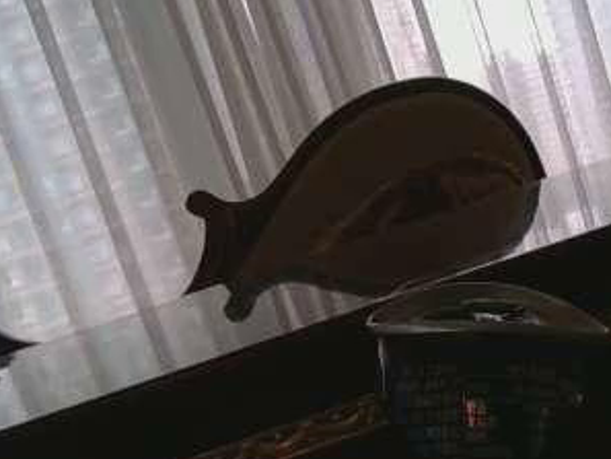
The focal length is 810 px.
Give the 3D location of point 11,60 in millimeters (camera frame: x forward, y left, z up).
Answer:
(2554, 847, 489)

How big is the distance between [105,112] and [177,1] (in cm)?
39.9

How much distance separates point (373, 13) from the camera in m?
2.588

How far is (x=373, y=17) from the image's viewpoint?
2588 millimetres

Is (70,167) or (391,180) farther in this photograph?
(70,167)

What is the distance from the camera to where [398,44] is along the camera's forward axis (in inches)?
101.89

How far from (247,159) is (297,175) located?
2.100 feet

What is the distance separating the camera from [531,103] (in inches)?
101.99

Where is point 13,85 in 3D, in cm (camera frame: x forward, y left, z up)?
(255.3, 84.3, 41.7)

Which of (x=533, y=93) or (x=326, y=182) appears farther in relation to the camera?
(x=533, y=93)

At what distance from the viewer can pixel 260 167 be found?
101.32 inches

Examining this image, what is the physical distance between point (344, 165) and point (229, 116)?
74.2cm

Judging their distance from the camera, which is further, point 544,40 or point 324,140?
point 544,40

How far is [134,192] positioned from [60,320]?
0.443m

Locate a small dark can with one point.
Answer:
(465,387)

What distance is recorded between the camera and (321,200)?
6.315 feet

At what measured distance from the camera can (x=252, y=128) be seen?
257.2 cm

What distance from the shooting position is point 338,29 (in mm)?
2586
